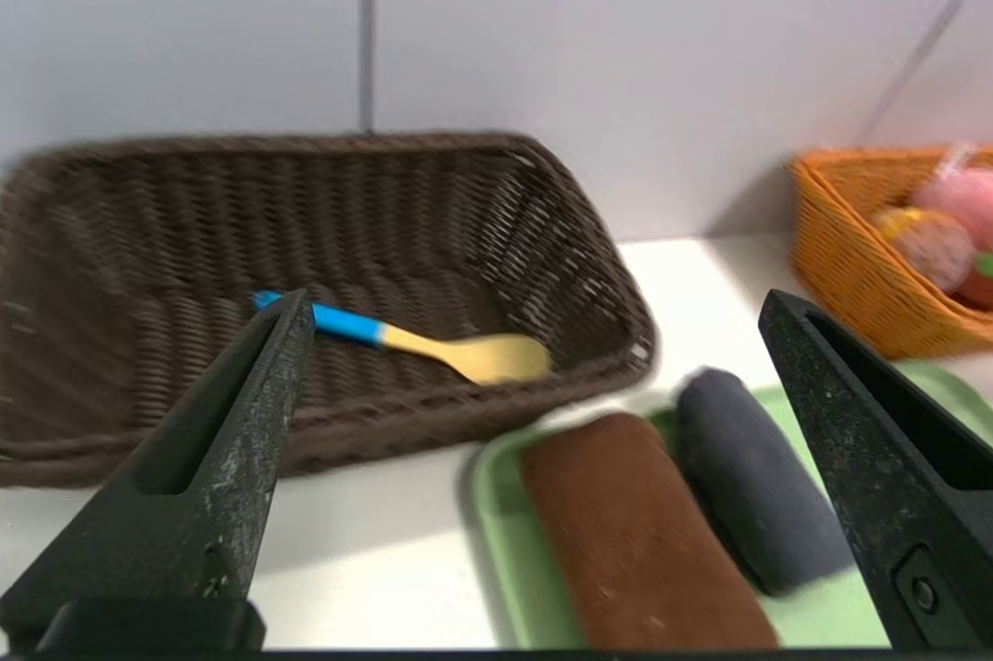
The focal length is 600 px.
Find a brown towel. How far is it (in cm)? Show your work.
Location: (660, 592)
Edges: (568, 592), (704, 519)
Size in pixels = √((704 − 568)² + (592 − 519)²) = 154 px
True size ≈ 7.1 cm
Depth = focal length × true size ÷ size in pixels = 600 × 7.1 ÷ 154 = 27.7 cm
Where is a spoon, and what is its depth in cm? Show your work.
Location: (495, 359)
Edges: (327, 333), (549, 367)
Size in pixels = √((549 − 327)² + (367 − 333)²) = 225 px
True size ≈ 14.0 cm
Depth = focal length × true size ÷ size in pixels = 600 × 14.0 ÷ 225 = 37.3 cm
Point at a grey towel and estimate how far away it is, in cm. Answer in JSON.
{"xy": [764, 504], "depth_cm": 30.2}
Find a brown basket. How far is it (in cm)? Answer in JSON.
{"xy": [433, 231], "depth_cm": 41.4}
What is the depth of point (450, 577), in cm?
30.0
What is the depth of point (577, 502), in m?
0.283
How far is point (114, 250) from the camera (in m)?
0.340
